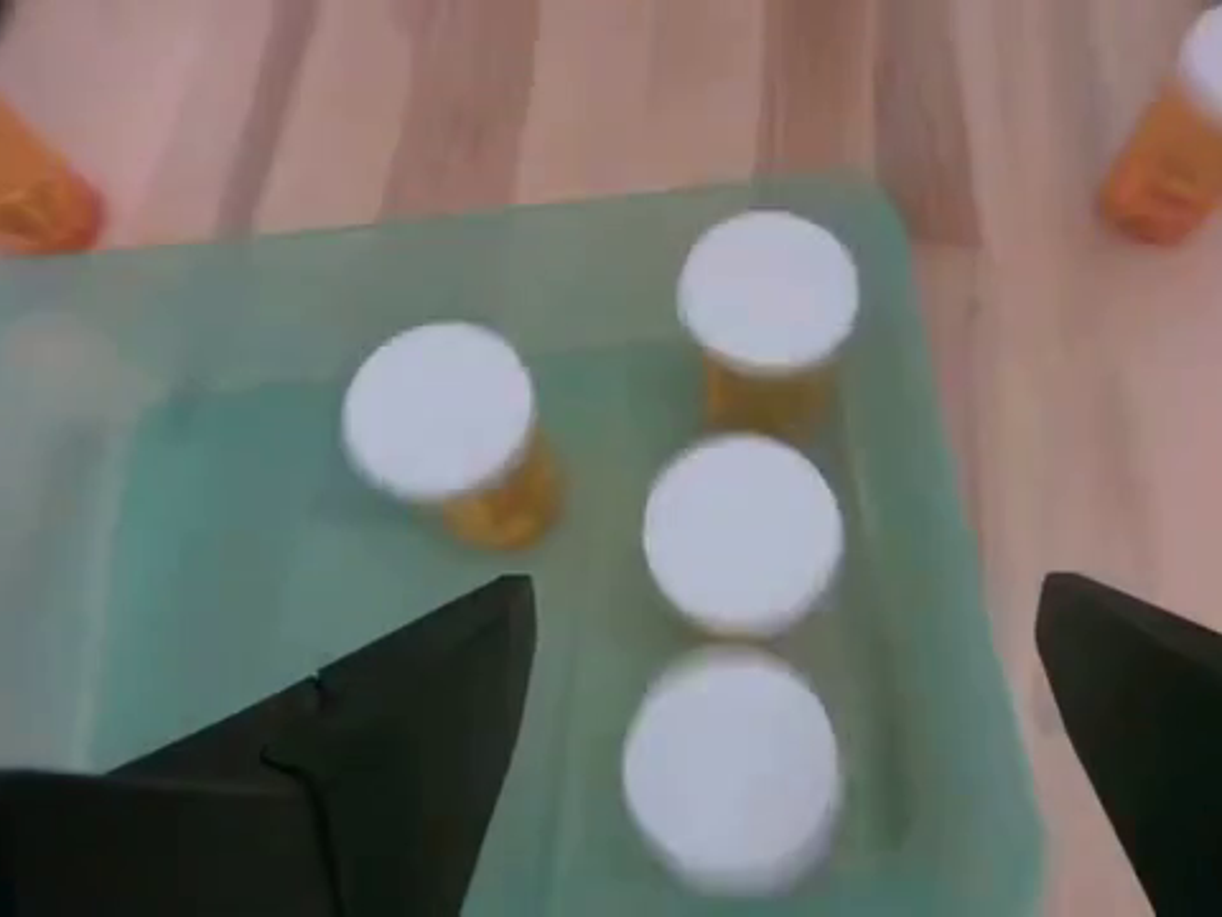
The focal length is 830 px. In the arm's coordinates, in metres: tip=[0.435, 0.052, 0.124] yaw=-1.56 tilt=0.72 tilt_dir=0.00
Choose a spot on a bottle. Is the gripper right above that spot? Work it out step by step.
Bottle: pixel (726, 739)
Spot straight below the gripper: (762, 665)
Offset right in the image ≈ -0.007 m
Offset up in the image ≈ -0.015 m
Image right, in the arm's axes = (cos(yaw), sin(yaw)) = (cos(-1.56), sin(-1.56)) = (0.011, -1.000)
Image up, in the arm's axes = (-sin(yaw), cos(yaw)) = (1.000, 0.011)
Move = offset right · image right + offset up · image up = -0.007 · (0.011, -1.000) + (-0.015) · (1.000, 0.011) = (-0.015, 0.007) m
Goal = tip + move = (0.435, 0.052) + (-0.015, 0.007) = (0.420, 0.059) m
Distance to move = √((-0.015)² + 0.007²) = 0.017 m
Lined up (within 0.02 m)? 0.017 < 0.02, so yes
